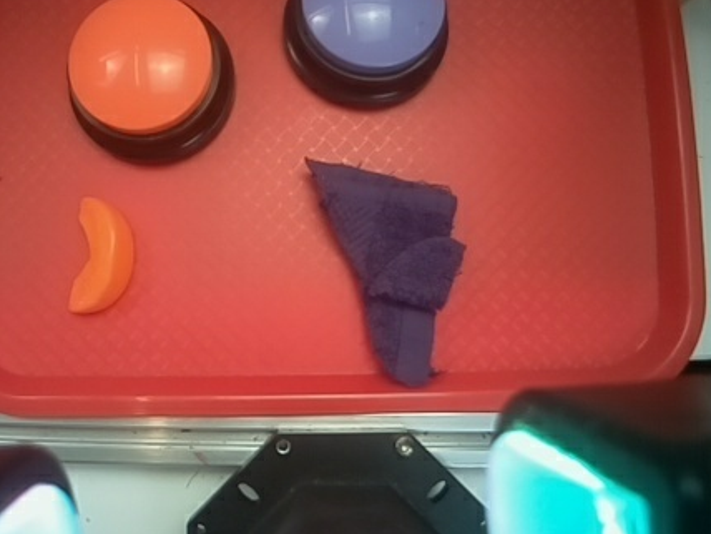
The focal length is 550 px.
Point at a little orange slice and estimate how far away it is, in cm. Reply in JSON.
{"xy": [98, 255], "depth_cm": 27.4}
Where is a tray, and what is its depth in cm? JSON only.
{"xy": [567, 125], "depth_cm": 29.4}
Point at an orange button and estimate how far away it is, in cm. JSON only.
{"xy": [143, 62], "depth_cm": 25.7}
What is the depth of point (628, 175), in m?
0.29
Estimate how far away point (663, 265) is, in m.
0.29
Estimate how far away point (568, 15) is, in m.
0.30
